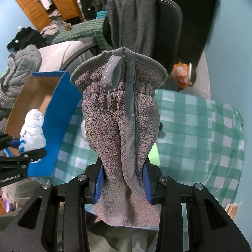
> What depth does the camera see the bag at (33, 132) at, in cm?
15.4 cm
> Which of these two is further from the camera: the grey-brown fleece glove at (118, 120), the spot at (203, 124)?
the spot at (203, 124)
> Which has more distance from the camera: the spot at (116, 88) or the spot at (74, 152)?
the spot at (74, 152)
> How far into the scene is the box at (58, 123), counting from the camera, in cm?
30.1 cm
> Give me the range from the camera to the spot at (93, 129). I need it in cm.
9.8 cm
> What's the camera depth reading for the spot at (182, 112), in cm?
30.4 cm
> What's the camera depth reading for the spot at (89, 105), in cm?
9.5 cm
